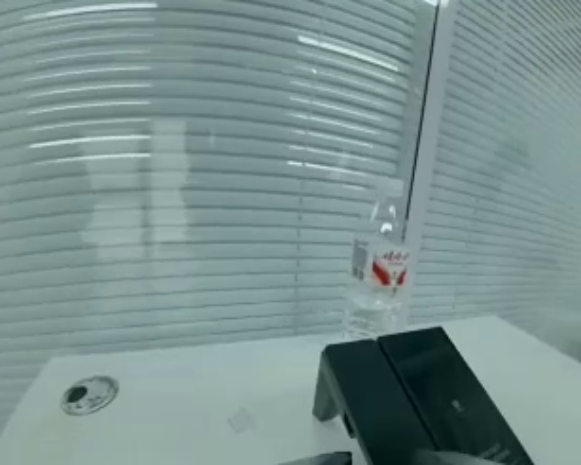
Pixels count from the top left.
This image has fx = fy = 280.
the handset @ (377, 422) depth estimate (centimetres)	15
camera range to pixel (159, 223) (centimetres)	39
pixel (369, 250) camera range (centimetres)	30
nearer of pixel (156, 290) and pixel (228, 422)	pixel (228, 422)
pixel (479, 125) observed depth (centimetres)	46
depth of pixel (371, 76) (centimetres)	41
